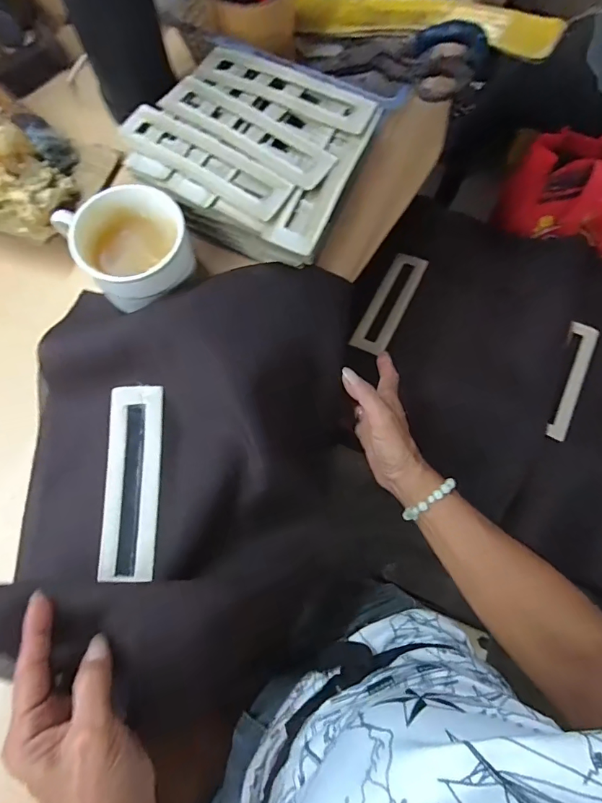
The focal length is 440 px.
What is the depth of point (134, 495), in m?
0.33
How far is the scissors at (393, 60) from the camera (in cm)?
38.8
